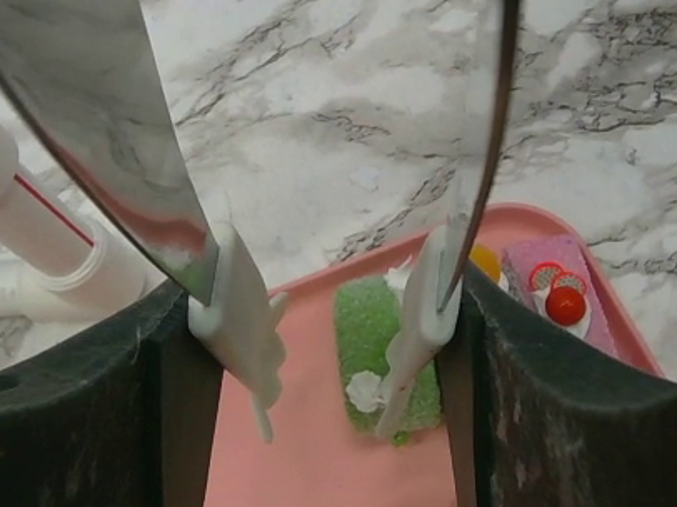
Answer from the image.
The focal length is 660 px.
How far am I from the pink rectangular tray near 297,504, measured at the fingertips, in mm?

147 millimetres

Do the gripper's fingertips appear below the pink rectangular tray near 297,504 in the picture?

no

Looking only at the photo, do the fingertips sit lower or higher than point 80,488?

higher

